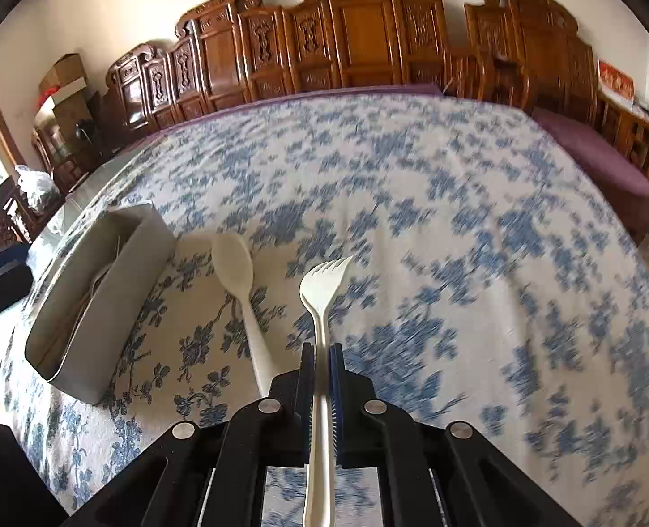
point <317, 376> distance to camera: 104 millimeters.
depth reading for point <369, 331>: 173 millimeters.
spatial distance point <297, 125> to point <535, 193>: 392 millimeters.
